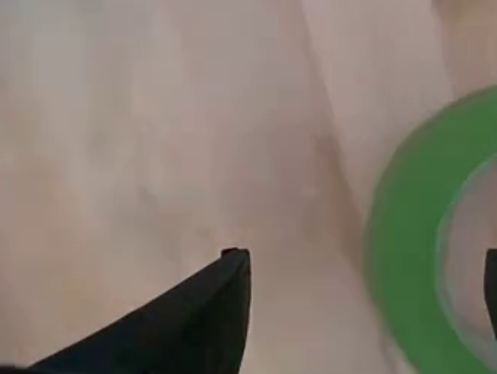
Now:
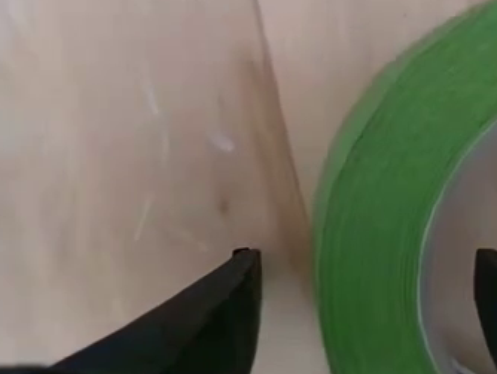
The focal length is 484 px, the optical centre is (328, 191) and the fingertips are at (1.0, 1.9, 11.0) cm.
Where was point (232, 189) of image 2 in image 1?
[314, 221]
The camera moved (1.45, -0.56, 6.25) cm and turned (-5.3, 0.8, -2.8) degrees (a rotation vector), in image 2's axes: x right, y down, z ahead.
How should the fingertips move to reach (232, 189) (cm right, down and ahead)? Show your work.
Same point in image 1: (314, 221)
Lens distortion: small
Corrected for the turn = (314, 221) rotated by (5.3, -0.8, 2.8) degrees = (307, 175)
Shift in x = 307 - 232 = 75 px
Pixels from centre = 307 - 328 = -21 px
Depth = (focal length * move right - pixels from centre * move ahead) / shift = (484 * 1.45 - (-21) * 6.25) / 75 = (701.8 - (-131.25)) / 75 = 833.05 / 75 = 11.1 cm
Right of the camera = (x - centre x) * depth / focal length = (232 - 328) * 11.1 / 484 = -2.2 cm
Down from the camera = (y - centre y) * depth / focal length = (189 - 191) * 11.1 / 484 = 0.0 cm
From the fingertips = (right, down, depth) - fingertips = (-2.2, 0.0, 11.1) - (1.0, 1.9, 11.0) = (-3.2, -1.9, 0.1) cm
Between the fingers? maybe
